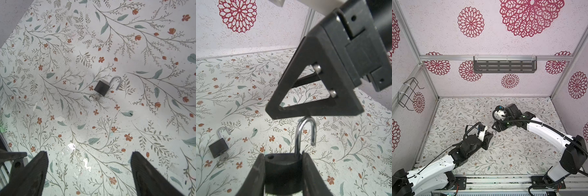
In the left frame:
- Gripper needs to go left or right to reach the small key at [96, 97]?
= right
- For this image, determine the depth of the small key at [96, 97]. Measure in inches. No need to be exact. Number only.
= 11
